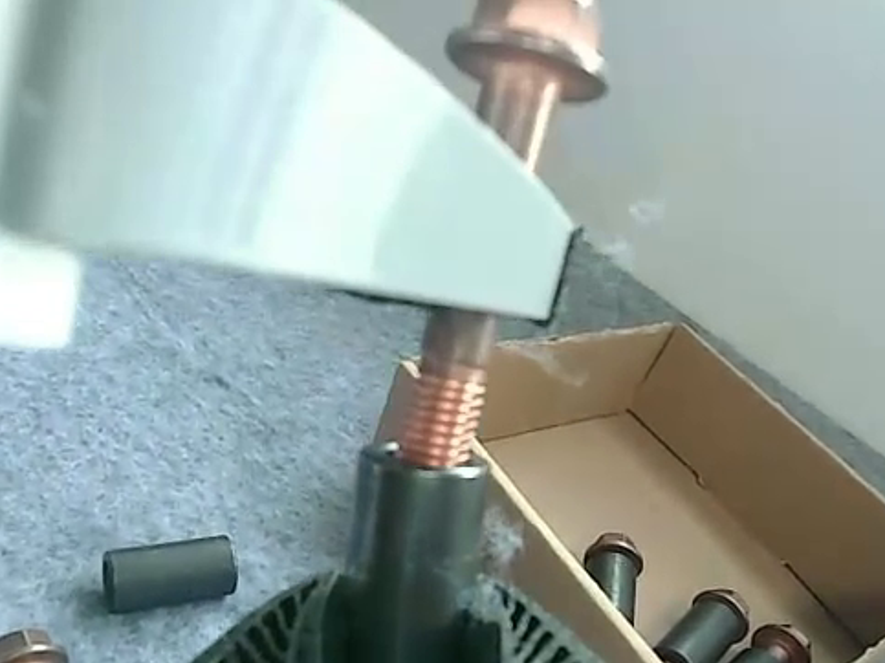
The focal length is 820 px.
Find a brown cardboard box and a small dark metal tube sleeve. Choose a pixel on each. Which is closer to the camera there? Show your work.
Brown cardboard box: pixel (631, 431), depth ~ 37.8 cm
Small dark metal tube sleeve: pixel (185, 572), depth ~ 23.2 cm
Depths: 23.2 < 37.8
Answer: small dark metal tube sleeve
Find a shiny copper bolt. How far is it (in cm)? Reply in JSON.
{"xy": [22, 660], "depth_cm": 19.5}
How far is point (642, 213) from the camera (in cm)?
50.5
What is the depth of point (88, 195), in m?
0.047
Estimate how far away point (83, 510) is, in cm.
25.4
